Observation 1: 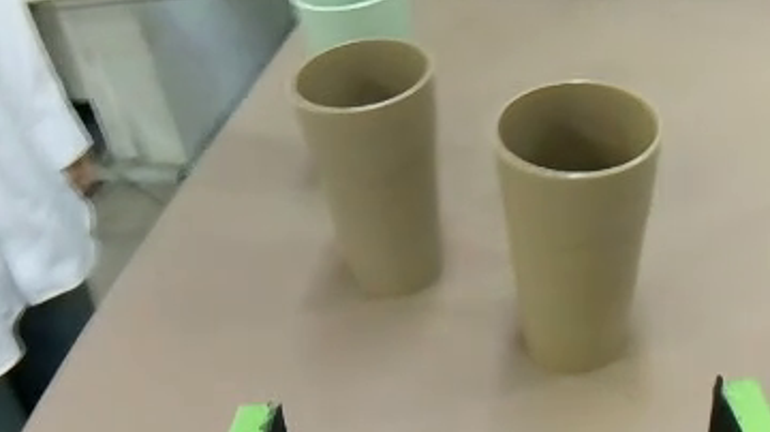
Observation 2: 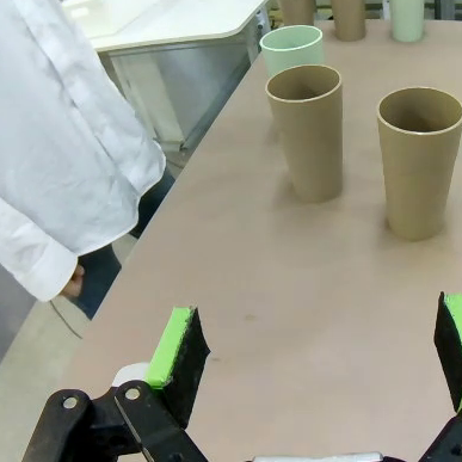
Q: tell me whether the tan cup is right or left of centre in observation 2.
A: right
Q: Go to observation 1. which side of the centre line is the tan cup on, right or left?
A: right
